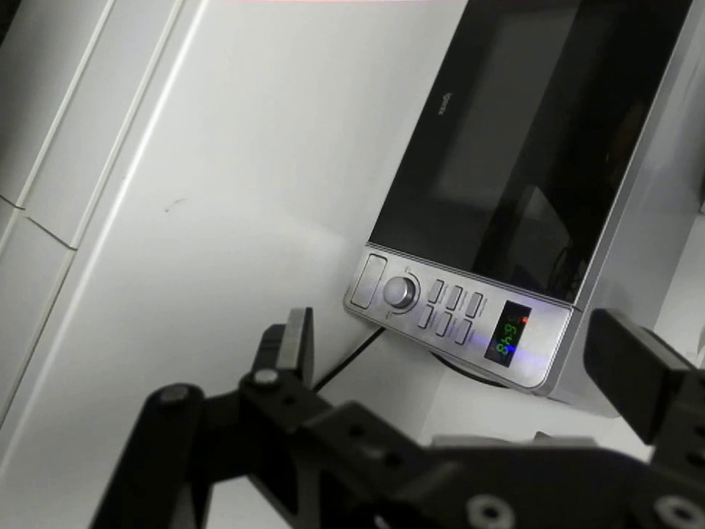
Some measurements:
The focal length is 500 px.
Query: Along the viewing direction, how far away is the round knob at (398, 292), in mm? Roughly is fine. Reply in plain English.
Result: It's roughly 513 mm from the lens.
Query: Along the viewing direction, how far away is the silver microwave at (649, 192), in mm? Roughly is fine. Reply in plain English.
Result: It's roughly 471 mm from the lens.
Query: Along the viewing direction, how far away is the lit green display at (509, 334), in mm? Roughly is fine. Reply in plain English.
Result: It's roughly 438 mm from the lens.
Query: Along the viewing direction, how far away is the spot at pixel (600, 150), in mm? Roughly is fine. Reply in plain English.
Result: It's roughly 441 mm from the lens.
